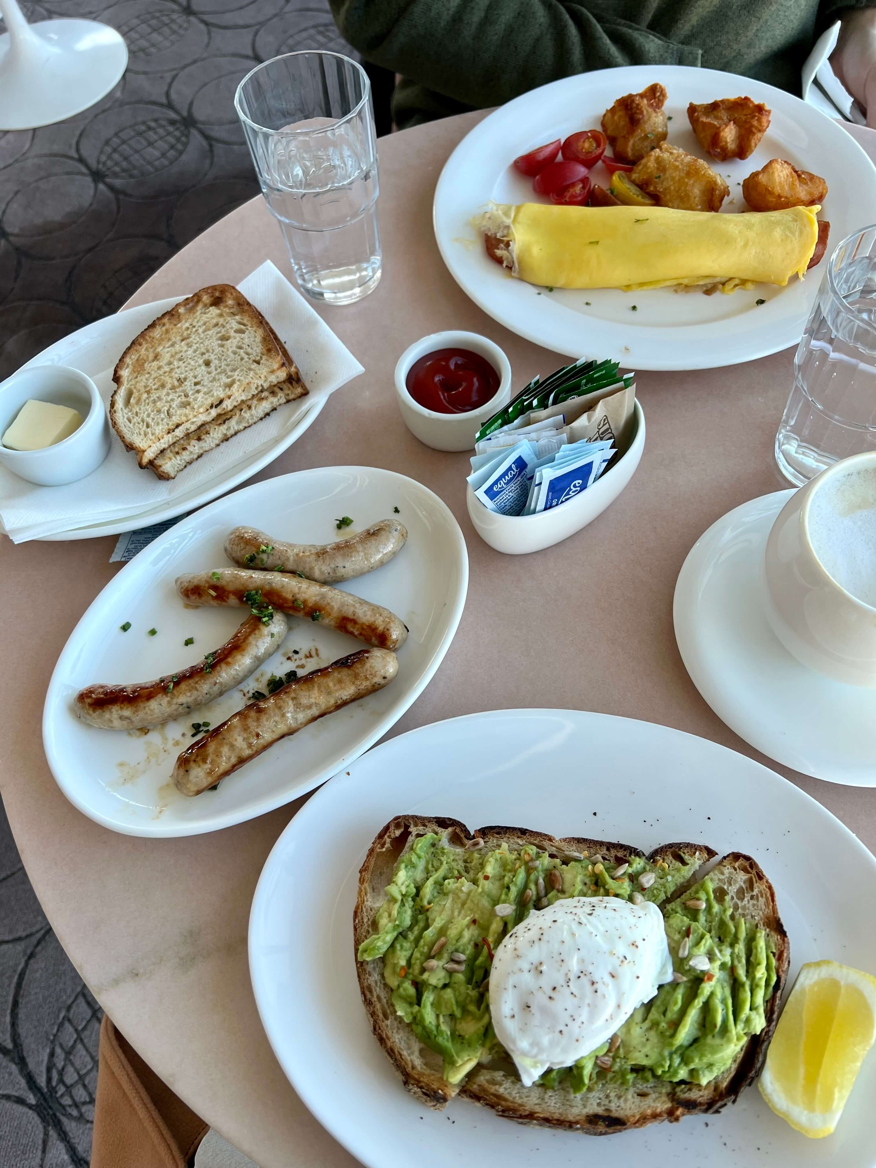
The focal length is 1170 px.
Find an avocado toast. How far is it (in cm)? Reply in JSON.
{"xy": [526, 882], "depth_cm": 43.8}
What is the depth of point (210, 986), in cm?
44.9
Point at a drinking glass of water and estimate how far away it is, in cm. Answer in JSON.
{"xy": [317, 167], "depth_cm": 61.0}
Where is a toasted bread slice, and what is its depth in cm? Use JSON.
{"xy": [503, 1078], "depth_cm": 41.2}
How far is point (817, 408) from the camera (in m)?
0.543
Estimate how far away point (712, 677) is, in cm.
48.6
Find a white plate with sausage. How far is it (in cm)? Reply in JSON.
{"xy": [240, 641], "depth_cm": 50.3}
